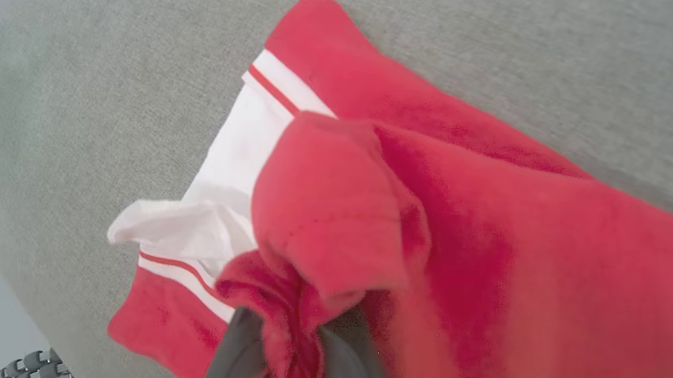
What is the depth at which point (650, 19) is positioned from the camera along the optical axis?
162mm

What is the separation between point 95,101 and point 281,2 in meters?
0.14

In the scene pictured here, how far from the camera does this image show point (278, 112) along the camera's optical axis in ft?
0.56

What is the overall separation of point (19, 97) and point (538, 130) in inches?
13.47

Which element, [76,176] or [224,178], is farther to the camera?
[76,176]

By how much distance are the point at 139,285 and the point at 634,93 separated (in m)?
0.23

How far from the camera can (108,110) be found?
0.24m

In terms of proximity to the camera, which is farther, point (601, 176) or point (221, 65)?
point (221, 65)

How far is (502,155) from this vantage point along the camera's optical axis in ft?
0.51

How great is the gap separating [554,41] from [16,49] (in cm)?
36.3

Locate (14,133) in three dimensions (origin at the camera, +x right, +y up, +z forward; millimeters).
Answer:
(-247, 43, 275)

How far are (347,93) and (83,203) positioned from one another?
0.618 feet

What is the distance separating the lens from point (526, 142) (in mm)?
156

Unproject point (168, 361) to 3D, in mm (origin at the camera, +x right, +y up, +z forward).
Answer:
(-80, -82, 180)

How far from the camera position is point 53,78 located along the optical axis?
0.26 meters

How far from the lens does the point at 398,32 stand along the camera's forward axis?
0.19 metres

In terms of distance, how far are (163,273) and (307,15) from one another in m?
0.14

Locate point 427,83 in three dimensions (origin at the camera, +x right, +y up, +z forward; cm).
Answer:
(3.6, 4.2, 16.5)

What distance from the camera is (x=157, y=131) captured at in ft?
0.72

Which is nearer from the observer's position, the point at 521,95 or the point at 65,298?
the point at 521,95

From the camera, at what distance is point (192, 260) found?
0.583 feet
